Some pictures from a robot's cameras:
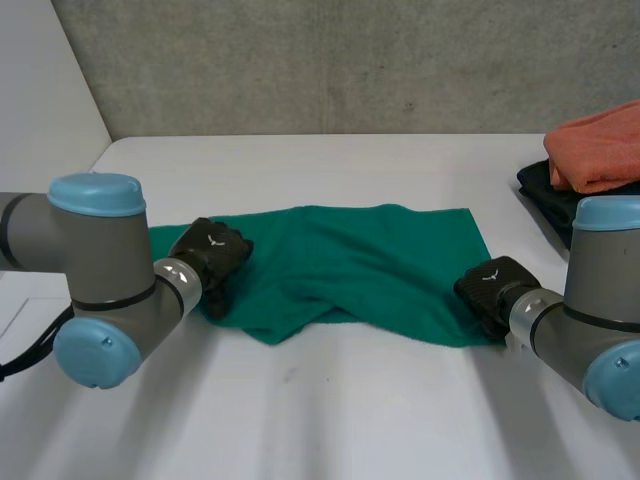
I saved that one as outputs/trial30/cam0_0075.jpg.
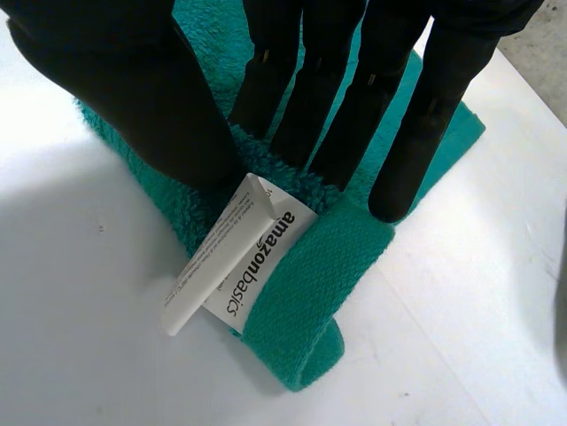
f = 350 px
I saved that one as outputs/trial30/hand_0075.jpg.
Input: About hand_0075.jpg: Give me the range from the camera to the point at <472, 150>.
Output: 29.1 centimetres.
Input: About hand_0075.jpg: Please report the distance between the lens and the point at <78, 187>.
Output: 11.7 centimetres.
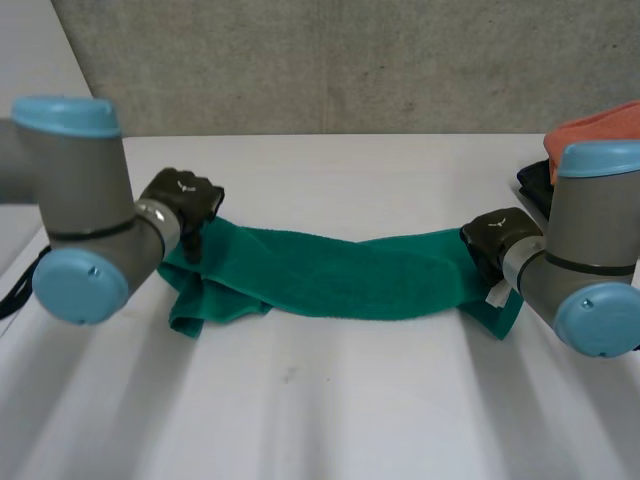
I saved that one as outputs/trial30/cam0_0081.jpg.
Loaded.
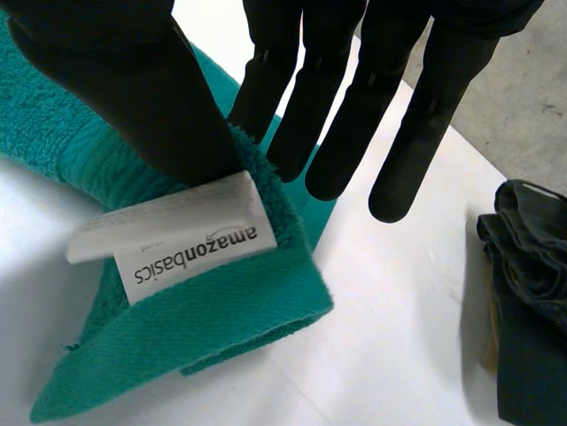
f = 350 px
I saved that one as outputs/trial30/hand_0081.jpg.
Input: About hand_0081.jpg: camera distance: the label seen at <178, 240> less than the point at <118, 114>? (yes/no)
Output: No.
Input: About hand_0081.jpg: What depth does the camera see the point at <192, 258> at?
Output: 9.7 centimetres.
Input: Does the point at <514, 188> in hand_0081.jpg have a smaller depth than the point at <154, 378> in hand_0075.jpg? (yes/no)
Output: No.
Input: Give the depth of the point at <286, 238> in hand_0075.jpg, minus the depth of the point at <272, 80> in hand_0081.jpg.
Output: -2.3 centimetres.
